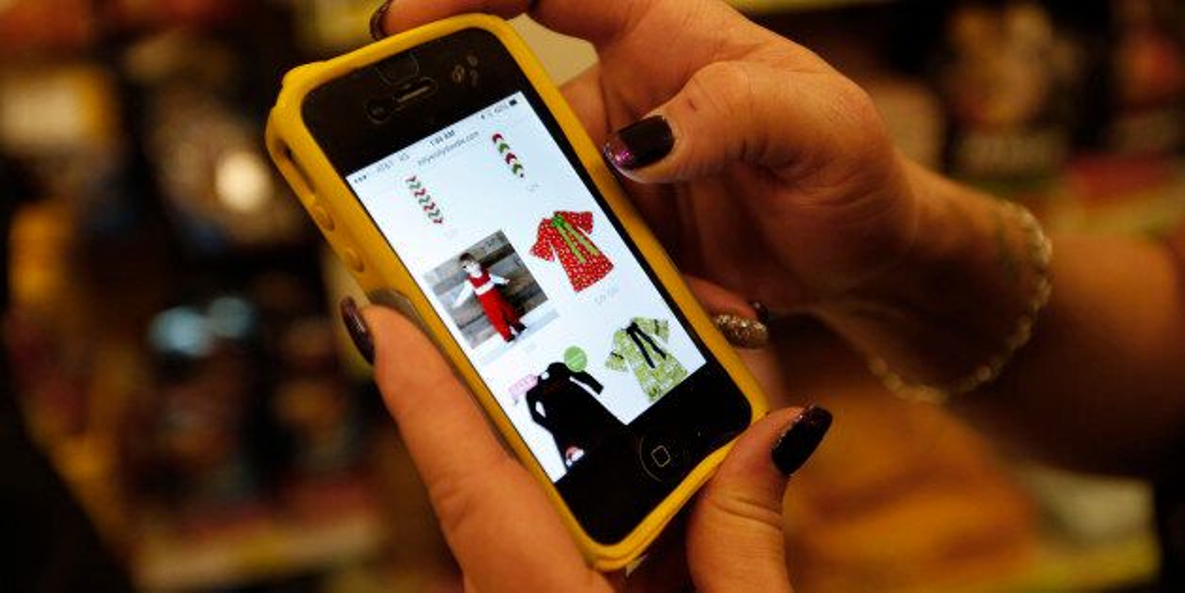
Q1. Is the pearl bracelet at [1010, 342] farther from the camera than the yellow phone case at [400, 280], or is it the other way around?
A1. The pearl bracelet.

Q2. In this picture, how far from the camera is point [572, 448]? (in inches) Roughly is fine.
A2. Roughly 12in.

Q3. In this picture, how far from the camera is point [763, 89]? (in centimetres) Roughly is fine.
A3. Roughly 30cm.

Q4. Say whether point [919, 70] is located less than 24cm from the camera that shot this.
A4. No.

